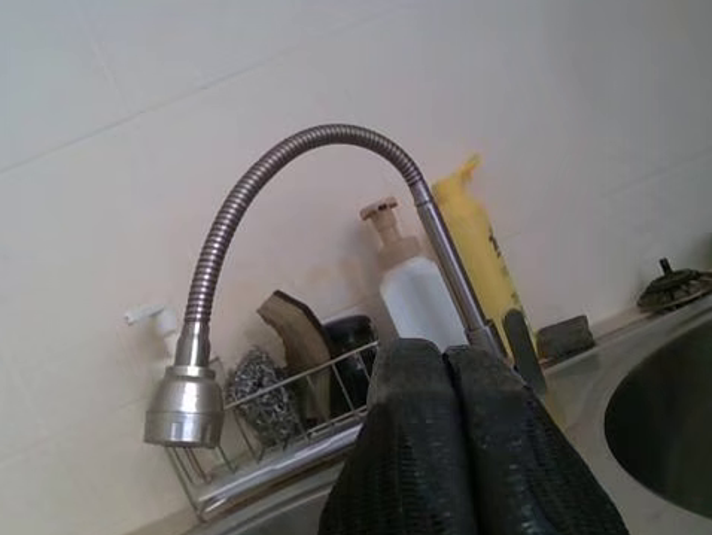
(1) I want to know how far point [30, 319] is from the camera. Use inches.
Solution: 21.5
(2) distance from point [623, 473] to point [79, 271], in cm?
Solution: 46.6
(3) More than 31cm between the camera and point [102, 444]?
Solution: yes
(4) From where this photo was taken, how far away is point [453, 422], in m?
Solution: 0.069
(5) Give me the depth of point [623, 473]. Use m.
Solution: 0.305
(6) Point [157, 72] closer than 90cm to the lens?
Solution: yes
